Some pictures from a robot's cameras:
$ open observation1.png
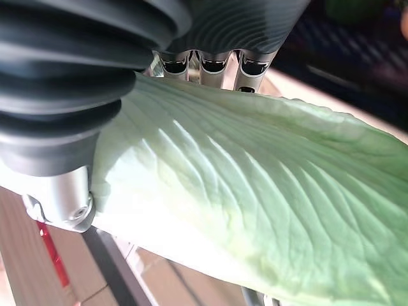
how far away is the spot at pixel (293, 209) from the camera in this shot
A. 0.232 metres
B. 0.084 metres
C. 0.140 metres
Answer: B
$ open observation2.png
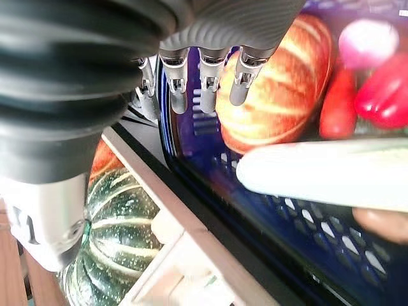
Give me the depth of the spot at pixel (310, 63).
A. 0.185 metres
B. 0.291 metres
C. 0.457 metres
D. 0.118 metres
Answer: B
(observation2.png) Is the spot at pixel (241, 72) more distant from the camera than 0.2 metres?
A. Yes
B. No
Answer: B
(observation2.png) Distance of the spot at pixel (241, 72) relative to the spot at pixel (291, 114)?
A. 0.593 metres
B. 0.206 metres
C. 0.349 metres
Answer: B
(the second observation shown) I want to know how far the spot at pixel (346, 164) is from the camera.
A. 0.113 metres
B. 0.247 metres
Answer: B
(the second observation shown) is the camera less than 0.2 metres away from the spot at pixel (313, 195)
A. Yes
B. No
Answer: B
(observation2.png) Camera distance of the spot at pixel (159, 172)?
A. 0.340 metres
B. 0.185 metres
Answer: A
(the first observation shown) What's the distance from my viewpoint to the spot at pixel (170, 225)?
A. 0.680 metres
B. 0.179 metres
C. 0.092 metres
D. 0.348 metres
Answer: C
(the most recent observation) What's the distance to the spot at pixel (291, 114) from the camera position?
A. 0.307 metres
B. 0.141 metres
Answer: A
